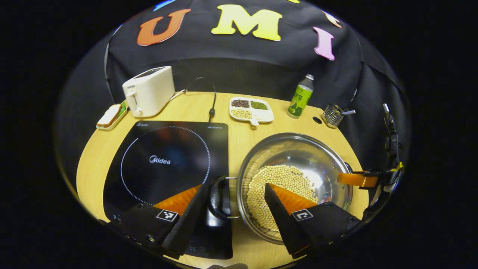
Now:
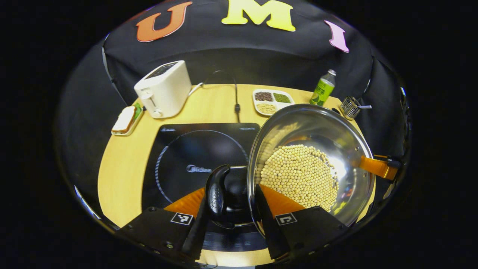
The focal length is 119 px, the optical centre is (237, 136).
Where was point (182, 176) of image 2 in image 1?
[144, 166]
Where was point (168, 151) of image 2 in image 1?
[137, 143]
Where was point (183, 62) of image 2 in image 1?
[169, 67]
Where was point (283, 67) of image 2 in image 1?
[264, 77]
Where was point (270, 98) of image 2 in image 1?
[247, 105]
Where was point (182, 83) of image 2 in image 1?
[166, 87]
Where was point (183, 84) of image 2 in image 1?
[166, 88]
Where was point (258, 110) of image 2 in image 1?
[232, 114]
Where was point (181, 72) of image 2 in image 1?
[166, 76]
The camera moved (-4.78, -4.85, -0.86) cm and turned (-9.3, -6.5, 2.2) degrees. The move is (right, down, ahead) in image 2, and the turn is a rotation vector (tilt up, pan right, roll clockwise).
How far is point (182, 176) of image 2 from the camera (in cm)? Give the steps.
Same point in image 1: (144, 166)
Lens distortion: too large to triangulate
Depth ~ 21.2 cm
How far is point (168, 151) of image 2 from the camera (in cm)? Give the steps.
Same point in image 1: (137, 143)
Lens distortion: too large to triangulate
Depth ~ 24.3 cm
